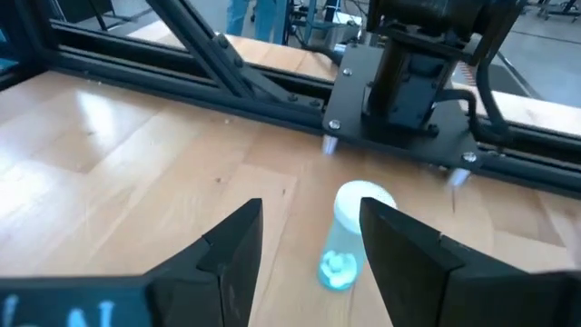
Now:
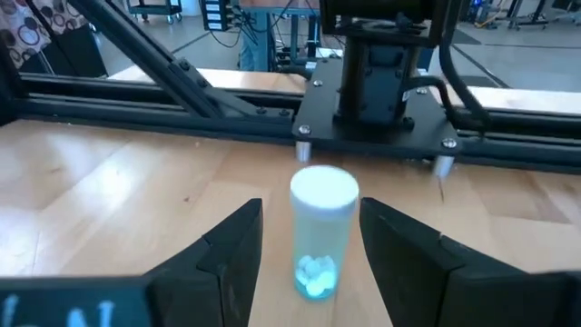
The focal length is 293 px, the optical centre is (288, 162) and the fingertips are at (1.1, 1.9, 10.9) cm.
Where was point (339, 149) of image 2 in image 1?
[363, 146]
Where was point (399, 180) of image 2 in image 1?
[415, 183]
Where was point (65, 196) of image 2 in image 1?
[106, 162]
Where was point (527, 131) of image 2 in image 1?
[542, 149]
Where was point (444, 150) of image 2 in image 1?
[463, 163]
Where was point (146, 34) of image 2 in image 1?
[187, 3]
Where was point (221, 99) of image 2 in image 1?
[255, 81]
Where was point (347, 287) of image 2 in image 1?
[366, 281]
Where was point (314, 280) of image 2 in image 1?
[337, 273]
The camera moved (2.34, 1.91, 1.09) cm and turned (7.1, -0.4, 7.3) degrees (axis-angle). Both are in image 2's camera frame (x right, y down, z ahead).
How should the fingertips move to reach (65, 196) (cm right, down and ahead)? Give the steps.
Same point in image 1: (106, 162)
Lens distortion: small
With the camera's turn undone = (106, 162) rotated by (-7.1, 0.4, -7.3) degrees = (110, 222)
Shift in x = 110 − 65 = 45 px
Pixels from centre = 110 − 288 = -178 px
Depth = (focal length × move right − pixels from centre × move ahead) / shift = (293 × 2.34 − (-178) × 1.09) / 45 = (685.62 − (-194.02)) / 45 = 879.64 / 45 = 19.5 cm
Right of the camera ≈ -15.0 cm
Down from the camera ≈ 2.3 cm
From the fingertips = (right, down, depth) − fingertips = (-15.0, 2.3, 19.5) − (1.1, 1.9, 10.9) = (-16.1, 0.4, 8.6) cm
Between the fingers? no
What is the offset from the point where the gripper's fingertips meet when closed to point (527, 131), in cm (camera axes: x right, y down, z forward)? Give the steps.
Same point in image 1: (542, 149)
Lens distortion: small
With the camera's turn undone = (542, 149) rotated by (-7.1, 0.4, -7.3) degrees = (543, 153)
Shift in y = 153 − 131 = 22 px
Pixels from centre = 153 − 162 = -9 px
Depth = (focal length × move down − pixels from centre × move ahead) / shift = (293 × 1.91 − (-9) × 1.09) / 22 = (559.63 − (-9.81)) / 22 = 569.44 / 22 = 25.9 cm
Right of the camera ≈ 21.5 cm
Down from the camera ≈ -2.8 cm
From the fingertips = (right, down, depth) − fingertips = (21.5, -2.8, 25.9) − (1.1, 1.9, 10.9) = (20.4, -4.7, 15.0) cm
Between the fingers? no
